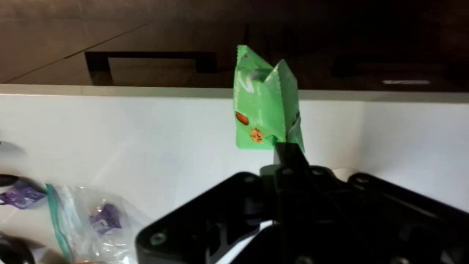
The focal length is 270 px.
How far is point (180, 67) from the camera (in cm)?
46.7
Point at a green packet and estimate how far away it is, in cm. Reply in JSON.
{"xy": [266, 106], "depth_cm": 15.6}
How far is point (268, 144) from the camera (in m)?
0.172
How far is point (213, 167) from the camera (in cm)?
41.1
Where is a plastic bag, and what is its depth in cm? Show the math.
Location: (93, 230)
Endpoints: (52, 223), (130, 225)
Apparent size = √((130 − 52)² + (225 − 223)²) = 78 px
Physical size ≈ 13.7 cm
Distance = focal length × physical size / apparent size = 270 × 13.7 / 78 = 47.4 cm
